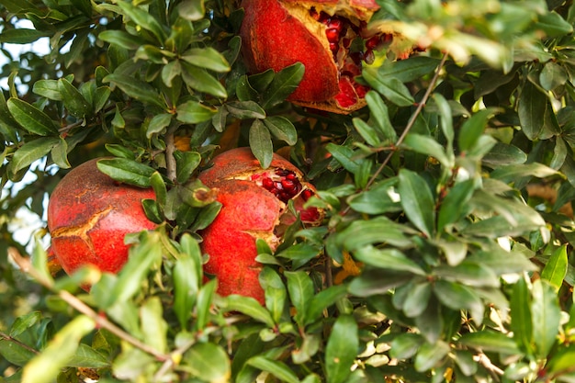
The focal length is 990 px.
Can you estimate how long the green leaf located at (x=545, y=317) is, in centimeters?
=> 4.7 cm
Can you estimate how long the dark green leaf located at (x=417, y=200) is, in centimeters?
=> 4.4 cm
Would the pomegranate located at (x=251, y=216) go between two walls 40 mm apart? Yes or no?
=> no
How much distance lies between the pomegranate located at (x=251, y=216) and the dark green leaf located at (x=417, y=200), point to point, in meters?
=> 0.151 m
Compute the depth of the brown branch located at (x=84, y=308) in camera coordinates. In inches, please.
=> 21.4 in
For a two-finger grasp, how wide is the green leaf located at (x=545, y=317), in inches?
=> 0.7 in
